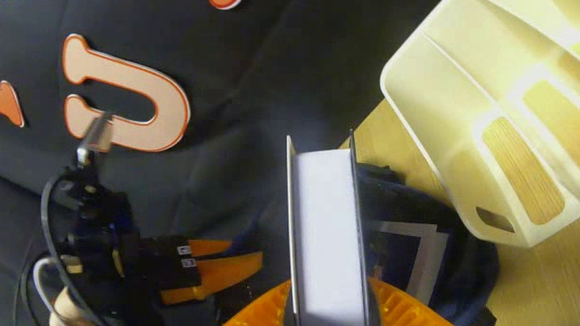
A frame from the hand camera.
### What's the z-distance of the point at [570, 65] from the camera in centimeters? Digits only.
24.7

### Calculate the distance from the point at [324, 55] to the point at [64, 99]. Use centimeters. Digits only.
52.8

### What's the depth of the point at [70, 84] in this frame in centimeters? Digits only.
47.2

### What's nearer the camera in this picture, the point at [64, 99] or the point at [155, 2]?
point at [155, 2]

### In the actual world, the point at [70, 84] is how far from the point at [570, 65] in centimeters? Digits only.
82.2

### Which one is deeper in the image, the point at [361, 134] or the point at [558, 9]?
point at [361, 134]

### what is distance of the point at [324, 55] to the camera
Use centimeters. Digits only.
49.4

